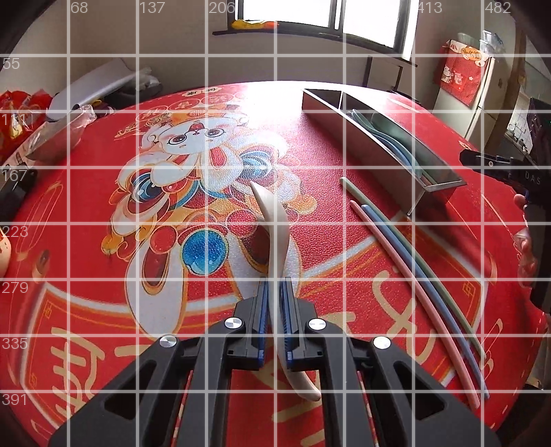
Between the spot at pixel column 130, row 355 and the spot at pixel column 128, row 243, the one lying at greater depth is the spot at pixel column 128, row 243.
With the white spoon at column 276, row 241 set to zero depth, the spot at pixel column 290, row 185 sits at 6.3 centimetres.
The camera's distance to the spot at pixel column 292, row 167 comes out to 21.4 centimetres.
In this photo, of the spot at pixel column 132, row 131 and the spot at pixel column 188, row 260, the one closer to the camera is the spot at pixel column 188, row 260.
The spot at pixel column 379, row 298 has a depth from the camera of 12.7 centimetres.
